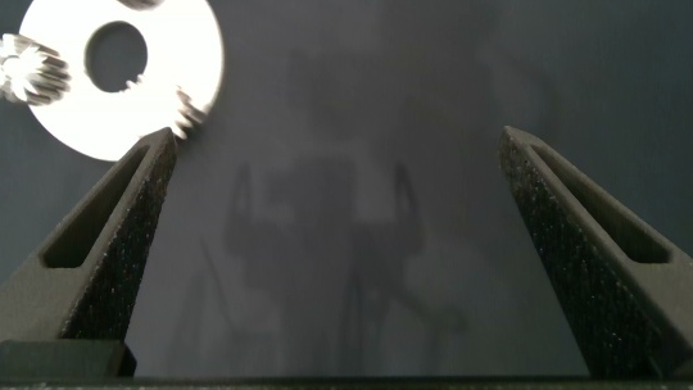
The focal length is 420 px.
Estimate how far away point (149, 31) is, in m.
0.281
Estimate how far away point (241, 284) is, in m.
0.285
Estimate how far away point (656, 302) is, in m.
0.068
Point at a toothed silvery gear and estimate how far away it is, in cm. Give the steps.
Pixel: (26, 76)
Endpoints: (13, 100), (35, 43)
Apparent span = sqrt((35 - 13)^2 + (100 - 43)^2) = 61 px
Physical span ≈ 4.0 cm
Distance from the camera = focal length * physical span / apparent span = 420 * 4.0 / 61 = 27.5 cm
